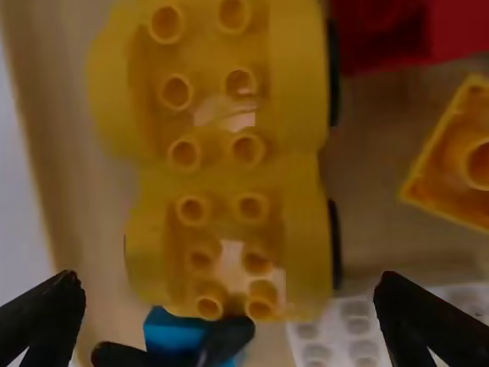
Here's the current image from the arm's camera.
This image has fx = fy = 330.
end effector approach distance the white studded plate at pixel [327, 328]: 1 cm
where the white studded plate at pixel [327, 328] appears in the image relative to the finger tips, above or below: below
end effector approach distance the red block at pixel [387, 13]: 1 cm
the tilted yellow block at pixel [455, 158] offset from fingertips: right by 6 cm, up by 4 cm, forward by 0 cm
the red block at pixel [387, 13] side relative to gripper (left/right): right
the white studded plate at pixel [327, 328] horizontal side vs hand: right
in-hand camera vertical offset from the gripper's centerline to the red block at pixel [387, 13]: up by 7 cm
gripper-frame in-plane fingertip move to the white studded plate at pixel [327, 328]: right by 4 cm, down by 3 cm
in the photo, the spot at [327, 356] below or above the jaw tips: below
